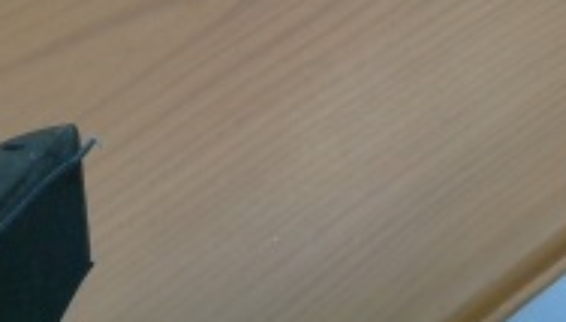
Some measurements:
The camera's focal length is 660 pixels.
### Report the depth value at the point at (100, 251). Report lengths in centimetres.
About 16.4 cm from the camera.

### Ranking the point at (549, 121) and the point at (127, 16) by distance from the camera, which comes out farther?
The point at (127, 16) sits farther back.

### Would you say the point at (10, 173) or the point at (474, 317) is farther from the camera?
I'd go with the point at (474, 317).

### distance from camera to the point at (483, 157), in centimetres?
16.5 cm, roughly.

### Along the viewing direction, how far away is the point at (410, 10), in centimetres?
19.1 cm.

